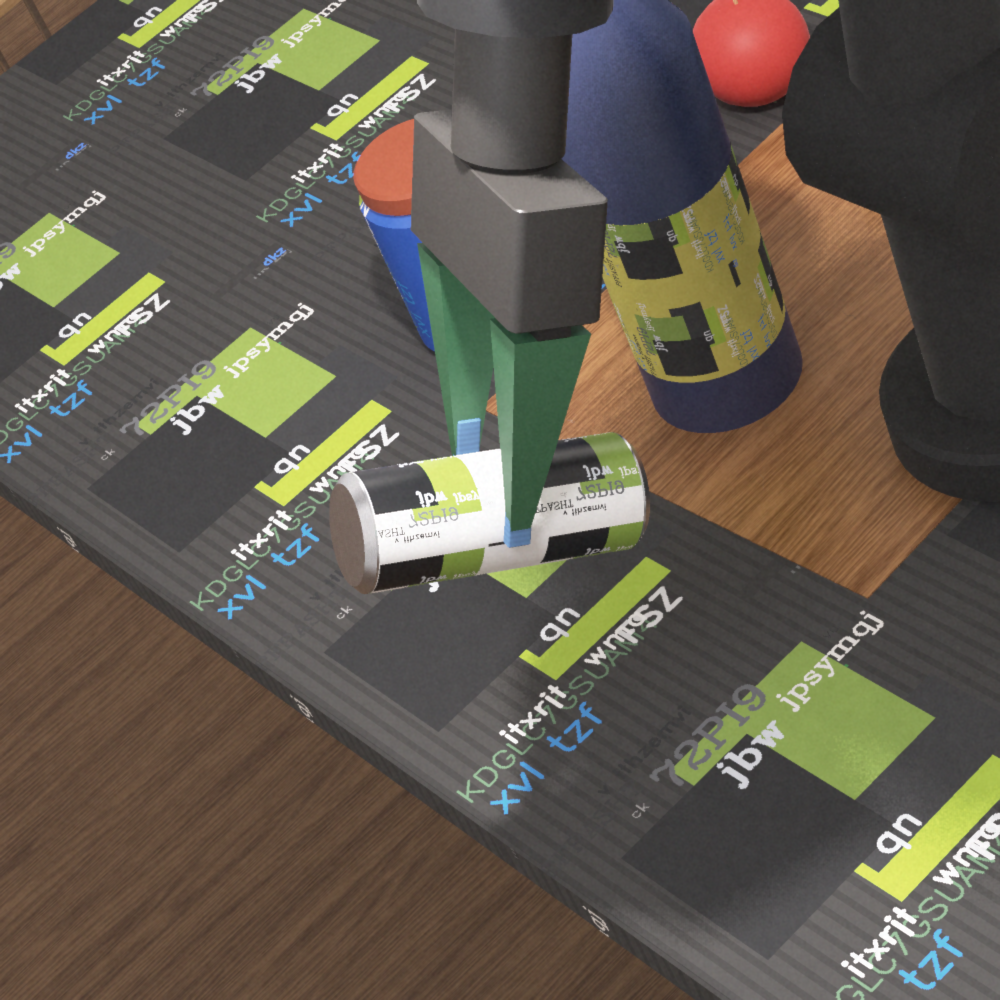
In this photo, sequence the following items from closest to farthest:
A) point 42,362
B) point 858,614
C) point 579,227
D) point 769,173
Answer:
point 579,227 < point 858,614 < point 769,173 < point 42,362

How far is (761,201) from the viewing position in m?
1.585

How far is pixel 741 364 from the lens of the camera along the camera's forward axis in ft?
4.684

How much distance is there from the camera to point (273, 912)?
8.223ft

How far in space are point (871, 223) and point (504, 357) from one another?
0.520 metres

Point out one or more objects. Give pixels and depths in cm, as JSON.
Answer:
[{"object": "can", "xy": [468, 514], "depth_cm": 112.9}]

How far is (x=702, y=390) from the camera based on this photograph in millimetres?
1437

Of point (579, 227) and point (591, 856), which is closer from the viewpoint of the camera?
point (579, 227)

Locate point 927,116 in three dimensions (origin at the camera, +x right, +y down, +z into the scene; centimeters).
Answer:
(19.5, -17.5, 120.5)

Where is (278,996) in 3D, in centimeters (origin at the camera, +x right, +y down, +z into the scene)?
(-20.4, 45.7, 243.5)

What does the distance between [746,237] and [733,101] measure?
26.3 cm

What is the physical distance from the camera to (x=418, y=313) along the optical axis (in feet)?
5.104

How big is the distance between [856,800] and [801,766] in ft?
0.120

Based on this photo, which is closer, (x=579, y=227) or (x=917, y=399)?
(x=579, y=227)

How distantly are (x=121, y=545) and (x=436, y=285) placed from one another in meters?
0.480

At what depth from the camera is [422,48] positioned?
1818 mm

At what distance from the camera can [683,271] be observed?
54.23 inches

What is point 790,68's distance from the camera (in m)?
1.614
